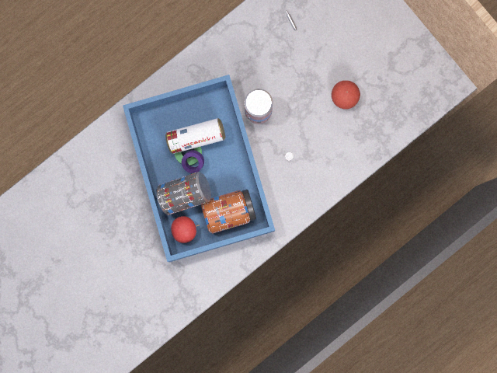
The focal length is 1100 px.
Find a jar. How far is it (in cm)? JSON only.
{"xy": [228, 210], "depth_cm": 254.5}
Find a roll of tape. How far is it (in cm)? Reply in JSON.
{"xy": [194, 155], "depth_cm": 258.3}
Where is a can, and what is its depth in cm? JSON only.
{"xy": [258, 106], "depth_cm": 252.5}
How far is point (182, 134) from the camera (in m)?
2.566
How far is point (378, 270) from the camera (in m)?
3.245
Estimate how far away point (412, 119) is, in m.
2.645
